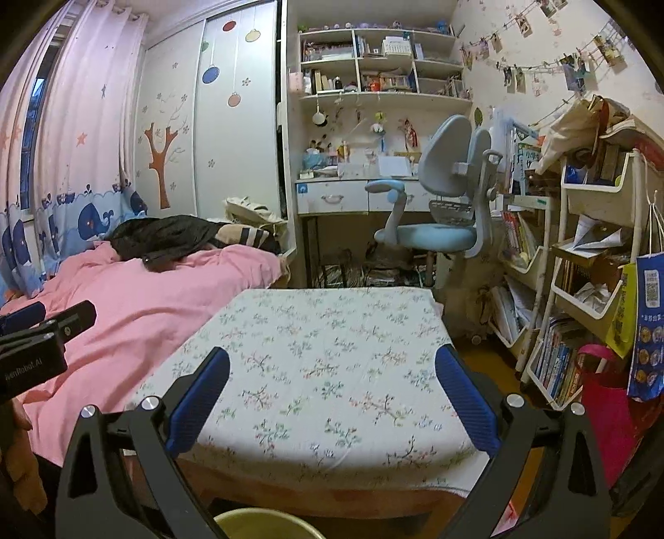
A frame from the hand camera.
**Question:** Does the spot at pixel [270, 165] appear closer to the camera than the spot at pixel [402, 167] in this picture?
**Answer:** yes

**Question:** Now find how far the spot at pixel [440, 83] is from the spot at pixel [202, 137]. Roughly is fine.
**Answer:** 1.8 meters

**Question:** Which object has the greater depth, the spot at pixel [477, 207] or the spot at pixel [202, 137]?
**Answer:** the spot at pixel [202, 137]

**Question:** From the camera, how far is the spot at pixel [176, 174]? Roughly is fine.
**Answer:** 1.4 meters

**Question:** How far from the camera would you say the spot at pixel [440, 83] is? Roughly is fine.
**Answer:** 1.4 meters

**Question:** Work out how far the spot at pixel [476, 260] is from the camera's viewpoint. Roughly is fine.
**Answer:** 1.0 meters

